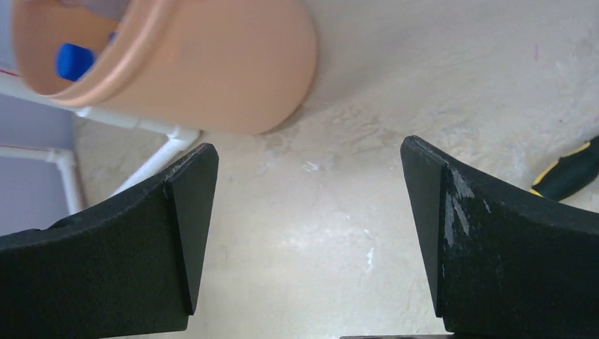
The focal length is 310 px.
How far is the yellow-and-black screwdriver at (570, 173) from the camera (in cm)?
26.8
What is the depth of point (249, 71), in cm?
30.0
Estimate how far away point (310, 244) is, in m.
0.395
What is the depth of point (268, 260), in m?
0.418
